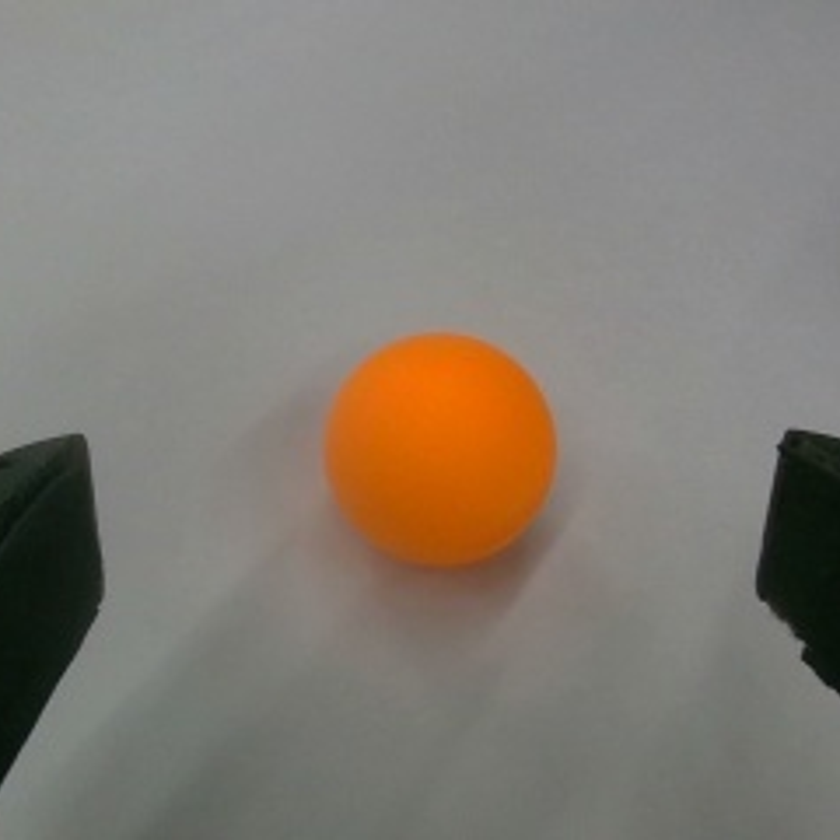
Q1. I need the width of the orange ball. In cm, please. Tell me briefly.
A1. 3.7 cm, roughly.

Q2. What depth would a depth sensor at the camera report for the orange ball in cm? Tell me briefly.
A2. Roughly 11.8 cm.

